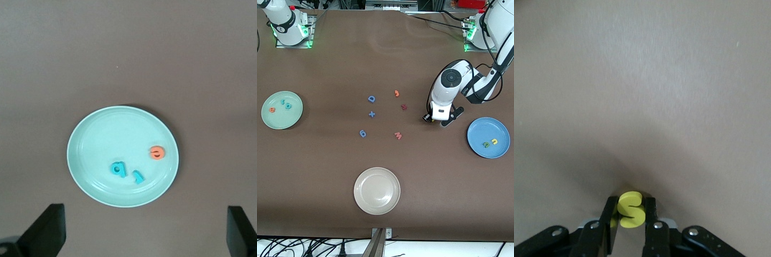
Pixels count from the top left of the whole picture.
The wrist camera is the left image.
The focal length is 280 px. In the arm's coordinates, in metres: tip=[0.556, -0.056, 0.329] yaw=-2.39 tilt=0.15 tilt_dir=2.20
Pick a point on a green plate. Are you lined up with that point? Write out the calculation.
Green plate: at (90, 153)
Spot straight below the gripper: (161, 95)
Error right in the image ≈ -0.134 m
Error up in the image ≈ -0.106 m
Image right, in the arm's axes = (cos(yaw), sin(yaw)) = (cos(-2.39), sin(-2.39)) = (-0.731, -0.683)
Image up, in the arm's axes = (-sin(yaw), cos(yaw)) = (0.683, -0.731)
Move = error right × image right + error up × image up = -0.134 × (-0.731, -0.683) + (-0.106) × (0.683, -0.731) = (0.026, 0.169) m
Goal = tip + move = (0.556, -0.056) + (0.026, 0.169) = (0.582, 0.113) m
Length of the move = √(0.026² + 0.169²) = 0.171 m
Lined up (within 0.02 m)? 0.171 ≥ 0.02, so no
